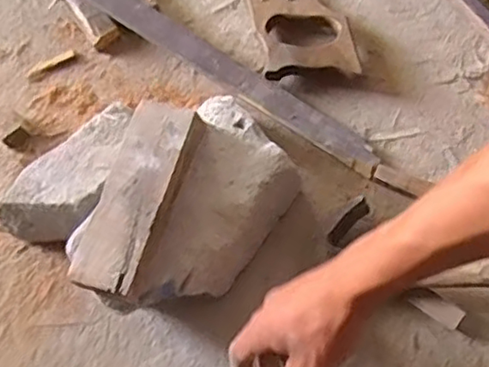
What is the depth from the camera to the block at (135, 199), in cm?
54.0
